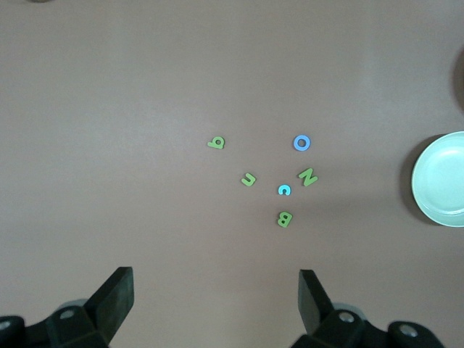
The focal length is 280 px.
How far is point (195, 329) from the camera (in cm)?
64.1
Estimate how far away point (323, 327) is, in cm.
10.2
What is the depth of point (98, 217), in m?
0.618
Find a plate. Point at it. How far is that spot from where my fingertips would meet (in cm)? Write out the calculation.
Where the fingertips would meet: pixel (216, 283), depth ~ 16.4 cm
Plate: pixel (437, 184), depth ~ 59.2 cm
Forward = object depth - fingertip depth = 59.2 - 16.4 = 42.8 cm
Right of the fingertips ~ 44.2 cm
Down from the fingertips ~ -4.6 cm
Total distance = sqrt(forward**2 + right**2 + down**2) = sqrt(42.8**2 + 44.2**2 + (-4.6)**2) = 61.7 cm
